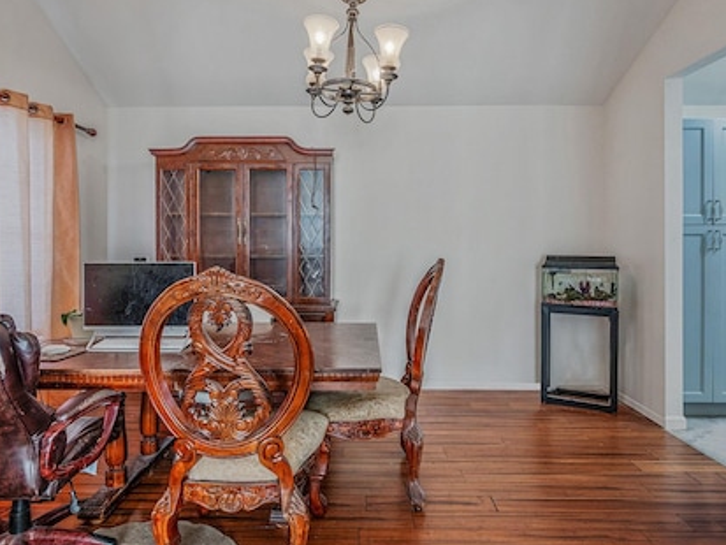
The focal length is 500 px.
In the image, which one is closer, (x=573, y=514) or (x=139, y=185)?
(x=573, y=514)

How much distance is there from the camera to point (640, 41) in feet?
10.6

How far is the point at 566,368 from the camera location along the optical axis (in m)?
3.90

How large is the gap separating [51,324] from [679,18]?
4079 millimetres

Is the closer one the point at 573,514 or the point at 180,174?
the point at 573,514

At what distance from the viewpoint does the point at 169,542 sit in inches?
62.5

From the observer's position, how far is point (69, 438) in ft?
5.44

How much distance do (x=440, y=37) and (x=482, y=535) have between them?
2.84 m

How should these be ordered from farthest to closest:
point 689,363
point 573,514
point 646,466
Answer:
point 689,363 → point 646,466 → point 573,514

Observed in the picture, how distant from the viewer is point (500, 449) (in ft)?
9.12

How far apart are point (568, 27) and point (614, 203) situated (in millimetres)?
1273

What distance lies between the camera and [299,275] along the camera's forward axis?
353 centimetres

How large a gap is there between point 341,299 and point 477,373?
1.18 meters

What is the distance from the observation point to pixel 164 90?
3.65 metres

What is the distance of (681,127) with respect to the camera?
3049 millimetres

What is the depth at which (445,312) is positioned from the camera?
3895mm

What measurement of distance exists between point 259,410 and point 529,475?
1.57 metres

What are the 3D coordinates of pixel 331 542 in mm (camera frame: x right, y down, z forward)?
(-121, 1003, 1922)

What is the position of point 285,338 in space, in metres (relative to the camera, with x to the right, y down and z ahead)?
(-0.34, 0.29, 2.23)

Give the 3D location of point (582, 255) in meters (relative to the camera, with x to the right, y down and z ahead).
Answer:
(1.64, -0.13, 3.81)

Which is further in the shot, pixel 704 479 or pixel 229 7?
pixel 229 7

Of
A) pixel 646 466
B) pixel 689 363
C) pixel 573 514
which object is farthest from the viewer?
pixel 689 363

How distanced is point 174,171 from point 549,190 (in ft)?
9.05
